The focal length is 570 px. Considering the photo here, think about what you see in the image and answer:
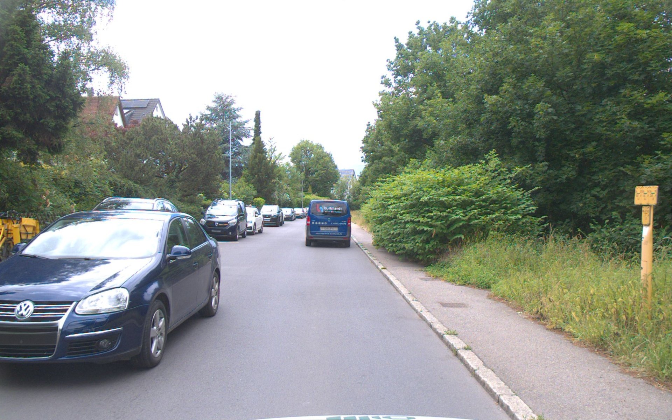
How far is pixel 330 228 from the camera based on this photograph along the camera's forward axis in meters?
22.4

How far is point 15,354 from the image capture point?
5.54 m

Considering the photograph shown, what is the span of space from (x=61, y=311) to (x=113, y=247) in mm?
2535

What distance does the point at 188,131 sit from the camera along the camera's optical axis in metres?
27.9

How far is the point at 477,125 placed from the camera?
1886 cm

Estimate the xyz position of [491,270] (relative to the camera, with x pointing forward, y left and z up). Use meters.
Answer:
(11.60, -3.08, -1.24)

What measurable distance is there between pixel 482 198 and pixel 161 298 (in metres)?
9.75

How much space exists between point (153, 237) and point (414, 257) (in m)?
9.16

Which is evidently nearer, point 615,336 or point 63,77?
point 615,336

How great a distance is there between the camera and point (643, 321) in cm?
590

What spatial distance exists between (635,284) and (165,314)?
531 cm

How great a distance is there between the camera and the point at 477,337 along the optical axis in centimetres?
655

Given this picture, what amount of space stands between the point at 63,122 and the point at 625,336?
12.6m

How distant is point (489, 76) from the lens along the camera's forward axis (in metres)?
18.4

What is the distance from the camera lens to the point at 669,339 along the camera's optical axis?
5397mm

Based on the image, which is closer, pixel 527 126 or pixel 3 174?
pixel 3 174

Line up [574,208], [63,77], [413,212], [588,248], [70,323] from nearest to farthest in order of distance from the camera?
[70,323] → [588,248] → [63,77] → [413,212] → [574,208]

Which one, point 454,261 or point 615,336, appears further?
point 454,261

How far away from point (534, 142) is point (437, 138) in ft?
23.0

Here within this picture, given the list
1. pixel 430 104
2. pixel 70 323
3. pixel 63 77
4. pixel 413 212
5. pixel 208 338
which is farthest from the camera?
pixel 430 104

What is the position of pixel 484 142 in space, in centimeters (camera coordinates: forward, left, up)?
(1859, -470, 200)

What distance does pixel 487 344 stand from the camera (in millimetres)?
6199

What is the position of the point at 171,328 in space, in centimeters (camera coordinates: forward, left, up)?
(586, 176, -121)
